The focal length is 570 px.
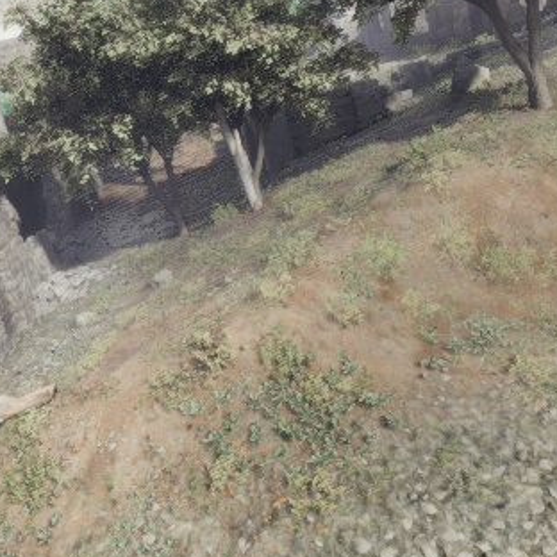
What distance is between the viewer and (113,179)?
122ft

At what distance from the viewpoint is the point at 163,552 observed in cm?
941

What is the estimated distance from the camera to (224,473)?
1019cm

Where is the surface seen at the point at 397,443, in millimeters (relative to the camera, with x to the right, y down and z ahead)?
(2007, 2809, 10668)

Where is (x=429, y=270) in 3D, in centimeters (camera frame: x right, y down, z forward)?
(358, -28, 1435)

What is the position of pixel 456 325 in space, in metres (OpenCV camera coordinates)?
(3.80, 0.94, 13.12)

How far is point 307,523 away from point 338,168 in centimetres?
1354

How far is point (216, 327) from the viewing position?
12610 mm

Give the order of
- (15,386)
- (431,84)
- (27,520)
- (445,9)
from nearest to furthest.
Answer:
1. (27,520)
2. (15,386)
3. (431,84)
4. (445,9)

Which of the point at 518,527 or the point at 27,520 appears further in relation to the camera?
the point at 27,520

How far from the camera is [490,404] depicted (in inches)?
451

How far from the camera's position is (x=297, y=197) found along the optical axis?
19360 mm

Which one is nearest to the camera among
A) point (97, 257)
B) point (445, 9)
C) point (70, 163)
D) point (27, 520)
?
point (27, 520)

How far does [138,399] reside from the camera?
11.4 m

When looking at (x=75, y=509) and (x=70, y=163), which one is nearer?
(x=75, y=509)

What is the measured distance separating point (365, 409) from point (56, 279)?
14163 mm

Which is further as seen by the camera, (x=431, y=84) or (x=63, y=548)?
(x=431, y=84)

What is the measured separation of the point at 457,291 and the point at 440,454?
483 centimetres

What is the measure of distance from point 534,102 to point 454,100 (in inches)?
206

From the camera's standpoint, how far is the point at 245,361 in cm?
1176

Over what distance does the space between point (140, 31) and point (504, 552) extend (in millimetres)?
15305

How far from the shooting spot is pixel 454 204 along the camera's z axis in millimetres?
15014

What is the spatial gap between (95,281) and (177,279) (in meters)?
5.36
